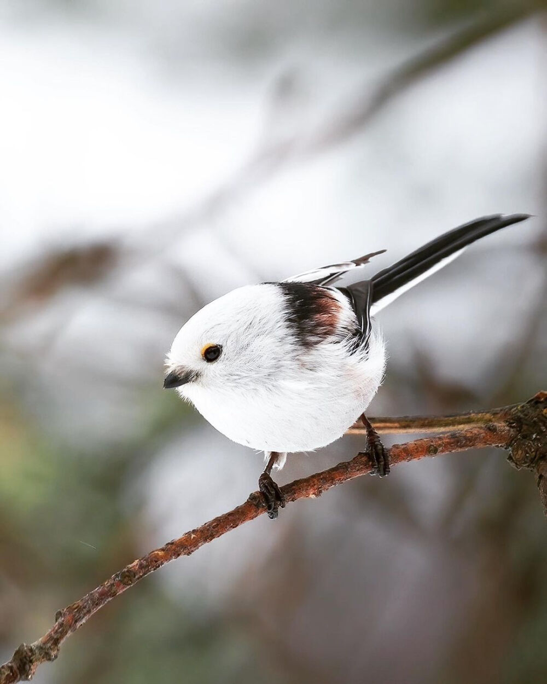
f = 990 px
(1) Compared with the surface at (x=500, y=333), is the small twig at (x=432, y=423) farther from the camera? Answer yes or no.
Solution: no
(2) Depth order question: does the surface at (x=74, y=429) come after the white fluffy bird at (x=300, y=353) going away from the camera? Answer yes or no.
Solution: yes
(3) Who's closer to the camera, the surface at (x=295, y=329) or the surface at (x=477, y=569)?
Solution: surface at (x=295, y=329)
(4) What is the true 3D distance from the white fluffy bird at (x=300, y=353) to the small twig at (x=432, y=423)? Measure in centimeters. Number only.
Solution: 4.4
